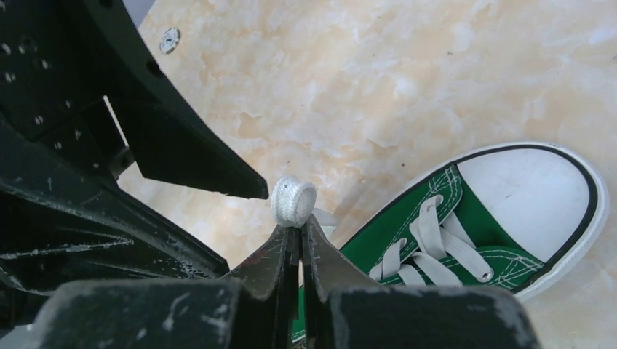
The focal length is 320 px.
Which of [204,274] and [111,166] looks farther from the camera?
[111,166]

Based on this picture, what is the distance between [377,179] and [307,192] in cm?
14.4

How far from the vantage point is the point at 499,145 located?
0.19 meters

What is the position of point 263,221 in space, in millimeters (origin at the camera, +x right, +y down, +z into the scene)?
(-43, 43, 302)

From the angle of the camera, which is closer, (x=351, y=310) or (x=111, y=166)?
(x=351, y=310)

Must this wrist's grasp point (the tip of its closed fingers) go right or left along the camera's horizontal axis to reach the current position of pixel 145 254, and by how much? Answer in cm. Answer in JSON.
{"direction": "left", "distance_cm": 5.8}

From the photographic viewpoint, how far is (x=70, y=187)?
10.3cm

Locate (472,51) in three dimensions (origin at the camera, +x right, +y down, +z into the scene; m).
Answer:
(0.126, -0.097, 0.241)

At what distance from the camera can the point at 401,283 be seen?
173mm

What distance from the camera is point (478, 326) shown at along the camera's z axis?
3.1 cm

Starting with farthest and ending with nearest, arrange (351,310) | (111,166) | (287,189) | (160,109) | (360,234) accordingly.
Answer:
(360,234), (111,166), (160,109), (287,189), (351,310)

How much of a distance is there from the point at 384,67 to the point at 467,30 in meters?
0.07

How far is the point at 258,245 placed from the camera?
0.979 feet

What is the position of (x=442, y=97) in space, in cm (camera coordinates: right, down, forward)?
(10.4, -6.2, 24.4)

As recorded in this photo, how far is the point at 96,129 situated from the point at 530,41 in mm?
283

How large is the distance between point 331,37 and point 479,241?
0.23 metres

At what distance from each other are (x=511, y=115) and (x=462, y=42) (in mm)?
72

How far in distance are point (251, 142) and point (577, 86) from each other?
26.9 cm

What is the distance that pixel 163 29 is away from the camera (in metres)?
0.47

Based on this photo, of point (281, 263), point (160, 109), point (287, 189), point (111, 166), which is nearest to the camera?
point (281, 263)

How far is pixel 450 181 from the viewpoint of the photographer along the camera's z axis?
0.19m

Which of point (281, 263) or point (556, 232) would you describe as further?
point (556, 232)

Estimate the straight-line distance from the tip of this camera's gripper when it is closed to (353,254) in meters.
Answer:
0.08

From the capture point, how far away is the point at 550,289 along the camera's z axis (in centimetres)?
18.8

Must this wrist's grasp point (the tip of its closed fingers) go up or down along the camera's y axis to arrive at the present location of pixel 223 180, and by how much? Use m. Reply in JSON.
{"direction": "up", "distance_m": 0.018}

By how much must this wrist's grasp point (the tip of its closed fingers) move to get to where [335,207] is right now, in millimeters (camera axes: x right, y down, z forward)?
(27, 6, 119)

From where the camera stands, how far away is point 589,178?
160 millimetres
